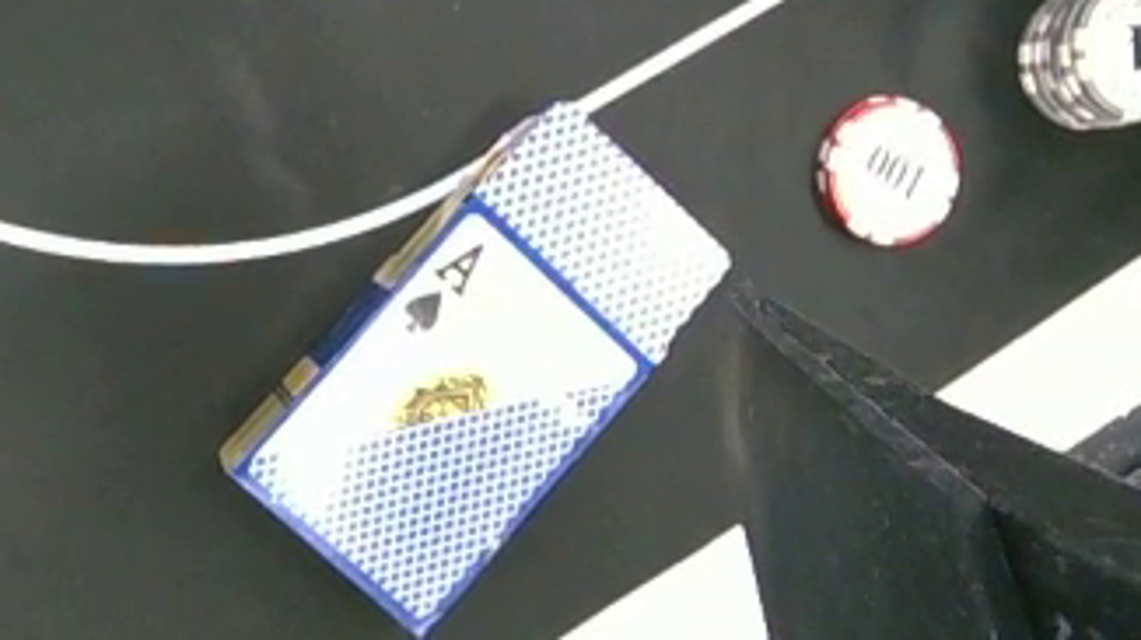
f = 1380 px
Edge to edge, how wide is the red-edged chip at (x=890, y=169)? Around 41 mm.
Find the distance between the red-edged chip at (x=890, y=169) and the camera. Around 375 mm.
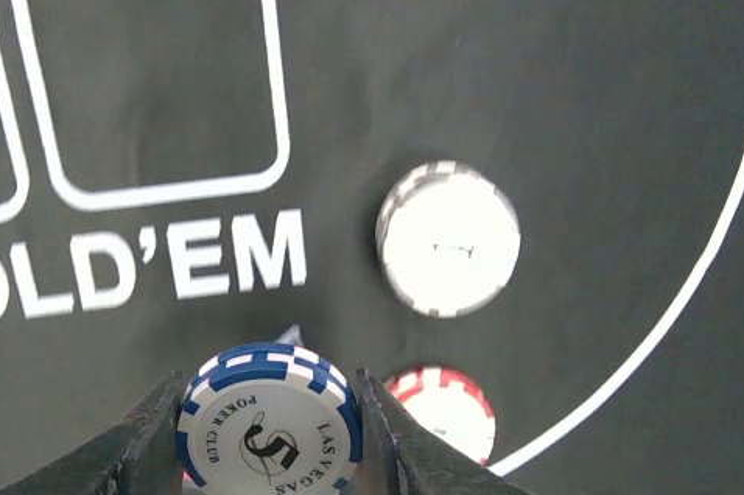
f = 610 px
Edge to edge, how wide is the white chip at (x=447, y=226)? Around 44 mm.
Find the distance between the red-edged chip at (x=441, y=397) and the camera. Around 202 mm.
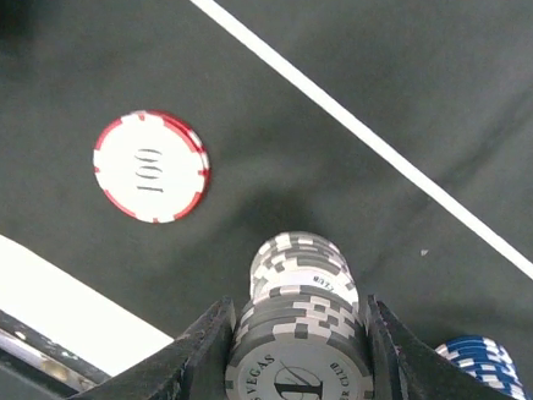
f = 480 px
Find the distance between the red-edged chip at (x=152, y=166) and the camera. Around 173 mm.
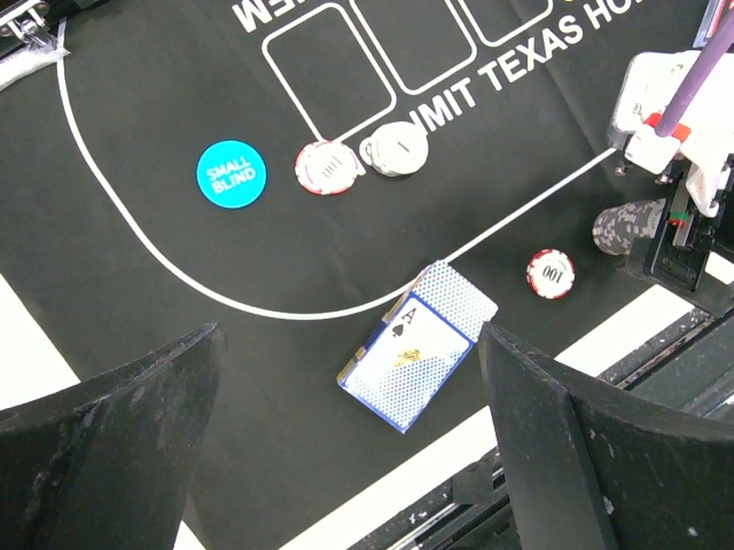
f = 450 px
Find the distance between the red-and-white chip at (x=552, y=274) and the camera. Around 372 mm.
